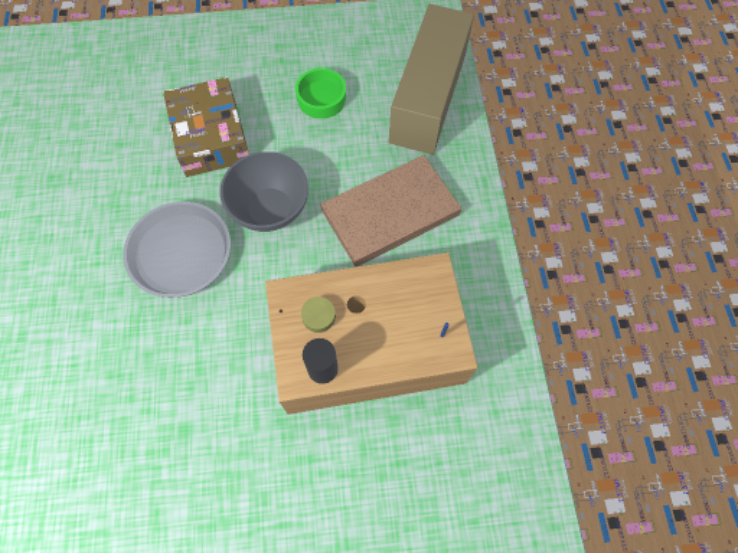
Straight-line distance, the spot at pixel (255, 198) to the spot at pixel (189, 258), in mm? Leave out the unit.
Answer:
104
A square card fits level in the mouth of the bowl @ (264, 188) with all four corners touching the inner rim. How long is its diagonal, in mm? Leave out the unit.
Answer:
91
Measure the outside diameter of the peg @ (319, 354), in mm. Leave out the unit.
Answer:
28
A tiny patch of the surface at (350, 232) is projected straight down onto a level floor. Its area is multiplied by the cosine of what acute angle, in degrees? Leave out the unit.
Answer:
1
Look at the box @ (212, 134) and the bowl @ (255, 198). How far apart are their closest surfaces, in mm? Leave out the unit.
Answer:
20
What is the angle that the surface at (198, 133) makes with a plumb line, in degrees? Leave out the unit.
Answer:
90
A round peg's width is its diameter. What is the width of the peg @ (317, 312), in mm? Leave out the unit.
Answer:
32
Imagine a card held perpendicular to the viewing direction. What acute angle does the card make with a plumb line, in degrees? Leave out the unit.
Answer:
67
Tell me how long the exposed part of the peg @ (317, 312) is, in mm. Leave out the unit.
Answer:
12
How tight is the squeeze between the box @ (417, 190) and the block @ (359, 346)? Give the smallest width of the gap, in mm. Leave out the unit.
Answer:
28
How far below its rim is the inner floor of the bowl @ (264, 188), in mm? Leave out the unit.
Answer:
40
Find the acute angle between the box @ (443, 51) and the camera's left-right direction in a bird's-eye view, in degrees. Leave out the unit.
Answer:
73
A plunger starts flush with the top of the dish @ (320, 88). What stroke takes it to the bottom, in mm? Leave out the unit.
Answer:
17
